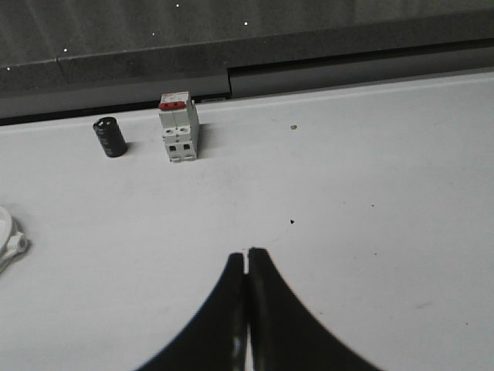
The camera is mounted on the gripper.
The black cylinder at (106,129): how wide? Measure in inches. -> 1.1 inches.
